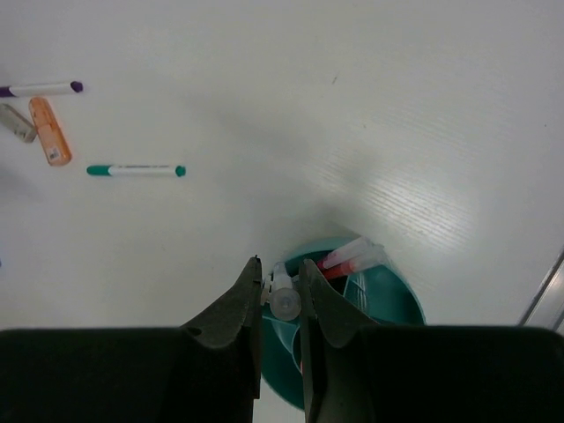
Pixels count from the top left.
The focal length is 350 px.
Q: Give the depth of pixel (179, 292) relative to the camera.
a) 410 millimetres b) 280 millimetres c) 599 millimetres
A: a
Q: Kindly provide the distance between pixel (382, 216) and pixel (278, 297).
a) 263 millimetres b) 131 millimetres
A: a
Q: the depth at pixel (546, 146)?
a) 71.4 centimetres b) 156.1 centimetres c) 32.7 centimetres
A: c
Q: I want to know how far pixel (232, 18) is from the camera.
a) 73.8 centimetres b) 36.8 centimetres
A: b
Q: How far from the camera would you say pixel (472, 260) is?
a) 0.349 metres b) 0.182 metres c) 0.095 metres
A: a
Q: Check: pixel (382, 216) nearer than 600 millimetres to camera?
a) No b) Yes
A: b
